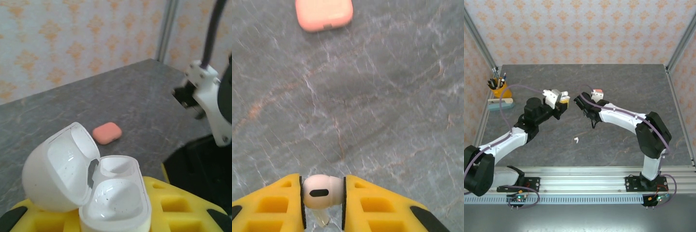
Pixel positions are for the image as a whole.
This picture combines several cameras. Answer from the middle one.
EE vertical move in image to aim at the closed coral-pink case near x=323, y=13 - up
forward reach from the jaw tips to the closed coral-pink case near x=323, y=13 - 15.0 cm
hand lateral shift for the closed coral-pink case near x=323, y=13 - left: 0.2 cm
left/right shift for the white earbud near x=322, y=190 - left: 0.2 cm
